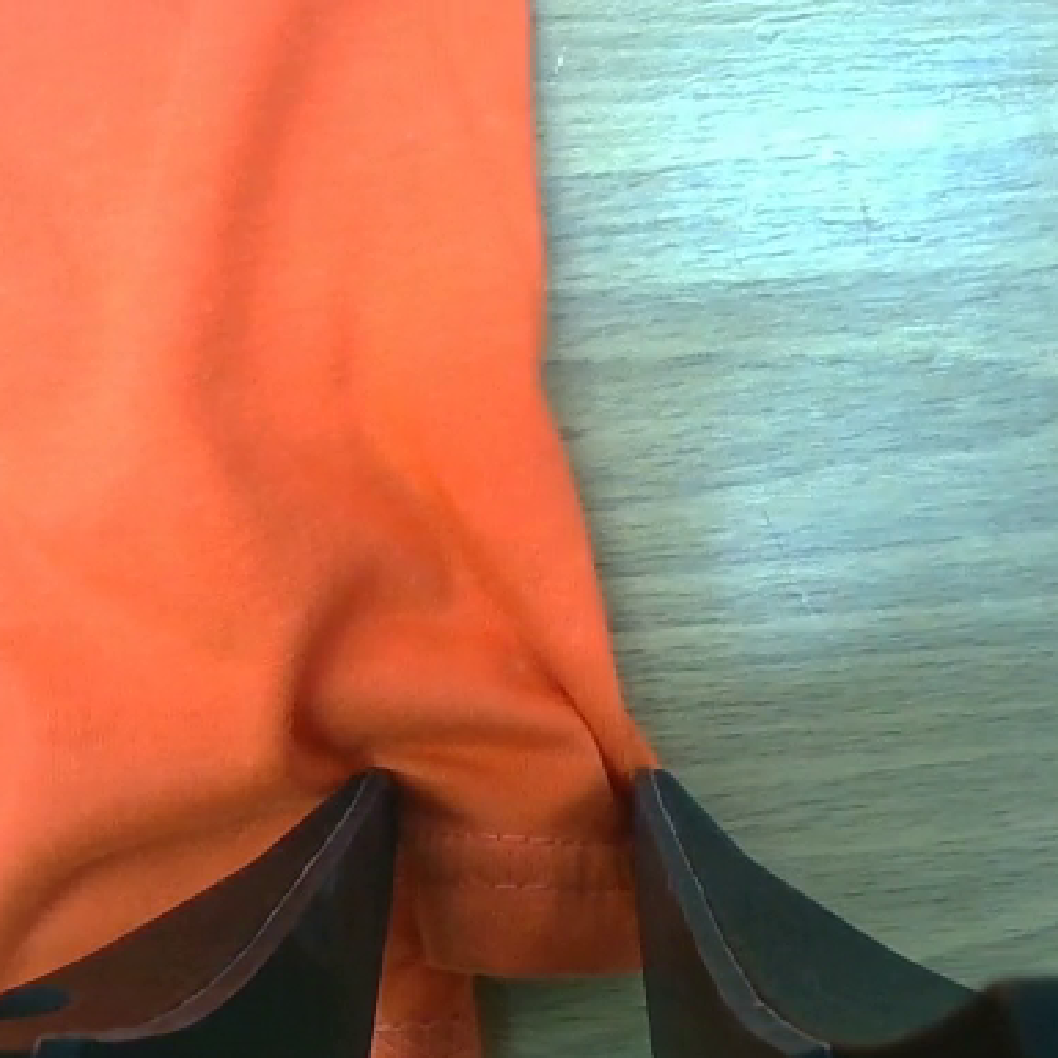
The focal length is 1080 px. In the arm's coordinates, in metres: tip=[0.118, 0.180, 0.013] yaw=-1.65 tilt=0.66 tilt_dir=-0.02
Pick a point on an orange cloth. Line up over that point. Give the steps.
Orange cloth: pixel (122, 501)
Spot straight below the gripper: (510, 801)
Offset right in the image ~ -0.048 m
Offset up in the image ~ 0.041 m
Image right, in the arm's axes = (cos(yaw), sin(yaw)) = (cos(-1.65), sin(-1.65)) = (-0.079, -0.997)
Image up, in the arm's axes = (-sin(yaw), cos(yaw)) = (0.997, -0.079)
Move = offset right * image right + offset up * image up = -0.048 * (-0.079, -0.997) + 0.041 * (0.997, -0.079) = (0.045, 0.045) m
Target = tip + move = (0.118, 0.180) + (0.045, 0.045) = (0.163, 0.225) m
Length of the move = sqrt(0.045**2 + 0.045**2) = 0.064 m
Lined up already (within 0.02 m)? 0.064 >= 0.02, so no
